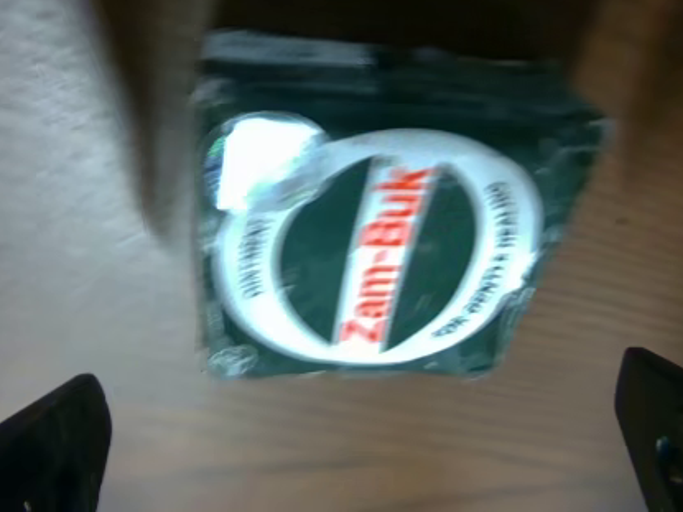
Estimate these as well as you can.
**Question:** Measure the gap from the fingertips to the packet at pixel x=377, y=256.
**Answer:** About 3.0 cm

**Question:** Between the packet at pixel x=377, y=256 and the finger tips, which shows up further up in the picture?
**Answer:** The packet at pixel x=377, y=256

